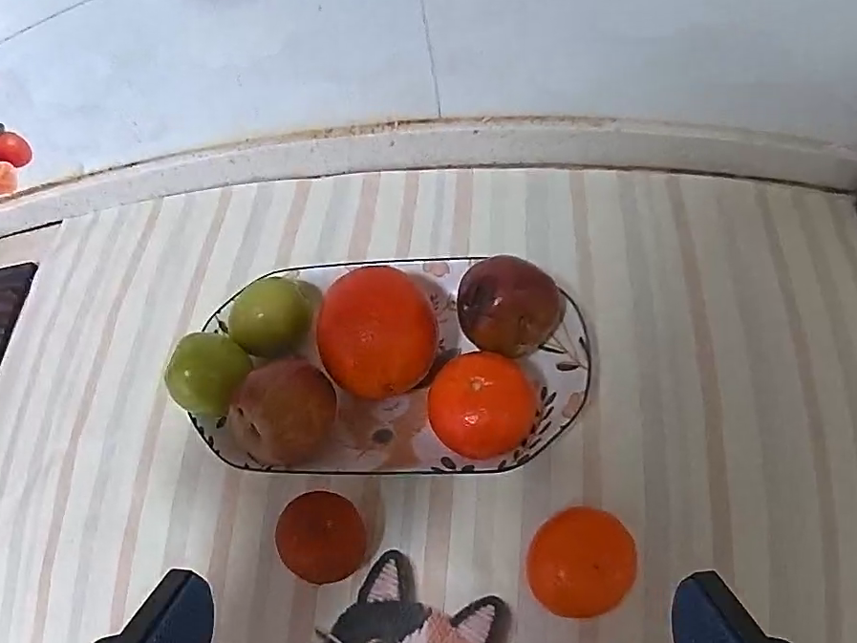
**i wonder if the dark orange fruit @ column 321, row 537 is wider than 10 cm**
Nope

**What's the depth of the oval patterned plate @ column 574, row 375 in this frame?**
36.8 cm

**Estimate the true distance between the dark orange fruit @ column 321, row 537 and the oval patterned plate @ column 574, row 375.**
18.3 cm

